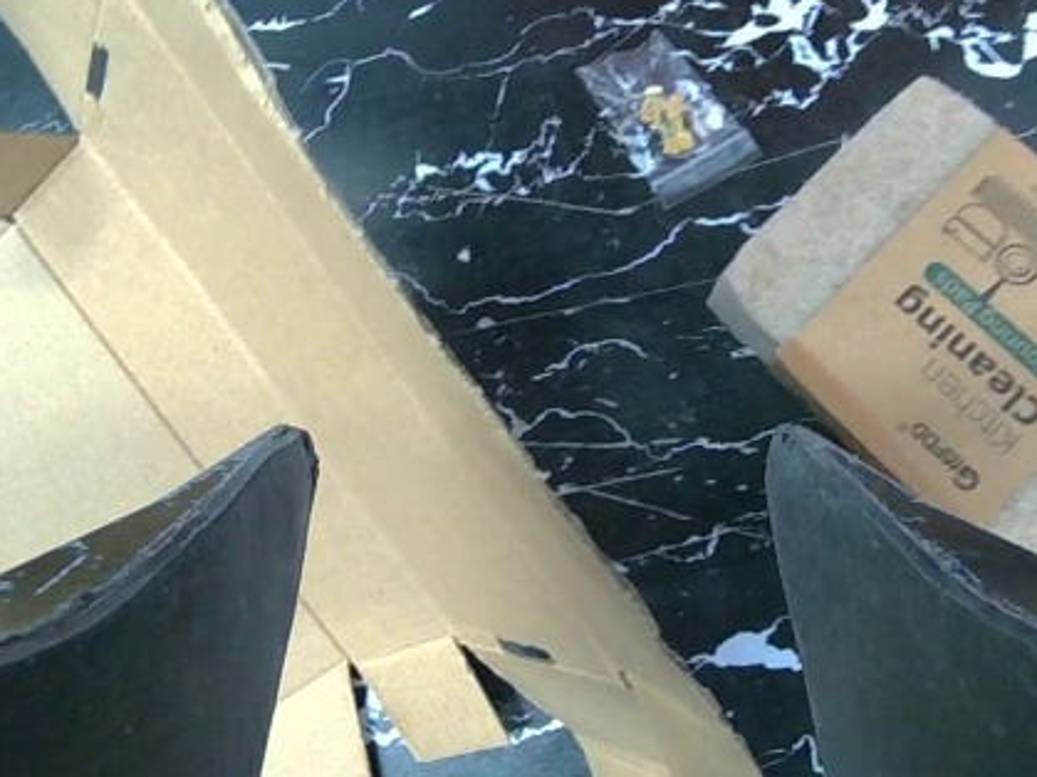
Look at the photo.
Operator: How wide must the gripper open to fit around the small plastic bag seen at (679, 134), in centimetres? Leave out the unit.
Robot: 3.8
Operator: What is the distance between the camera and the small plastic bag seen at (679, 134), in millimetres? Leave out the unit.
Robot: 351
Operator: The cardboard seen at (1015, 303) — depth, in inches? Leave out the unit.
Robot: 11.2
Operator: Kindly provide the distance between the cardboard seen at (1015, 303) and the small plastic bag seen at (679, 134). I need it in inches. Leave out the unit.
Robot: 5.1
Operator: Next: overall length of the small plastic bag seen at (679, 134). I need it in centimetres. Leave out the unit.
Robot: 5.9
